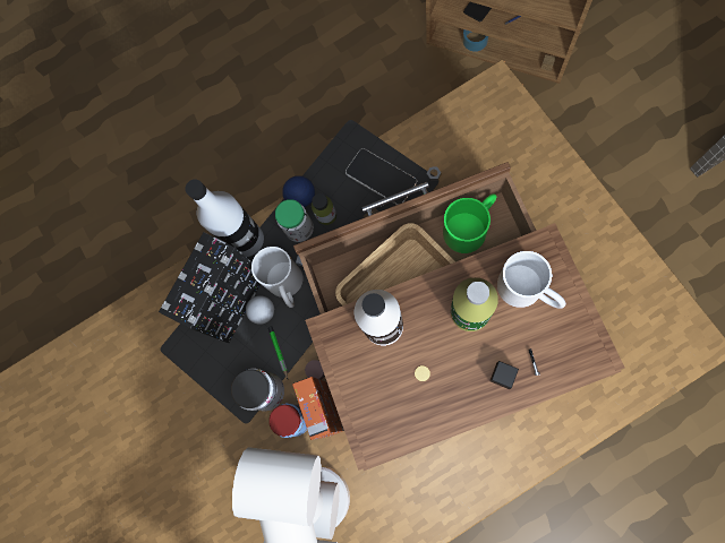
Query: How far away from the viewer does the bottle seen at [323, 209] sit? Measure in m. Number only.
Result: 1.23
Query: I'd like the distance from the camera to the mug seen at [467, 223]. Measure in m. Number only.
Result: 1.14
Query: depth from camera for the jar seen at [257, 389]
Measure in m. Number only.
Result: 1.11
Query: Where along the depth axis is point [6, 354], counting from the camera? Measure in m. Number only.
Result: 2.27
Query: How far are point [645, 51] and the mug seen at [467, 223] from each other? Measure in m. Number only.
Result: 1.59
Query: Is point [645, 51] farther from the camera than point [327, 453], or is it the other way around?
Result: point [645, 51]
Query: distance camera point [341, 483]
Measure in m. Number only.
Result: 1.15
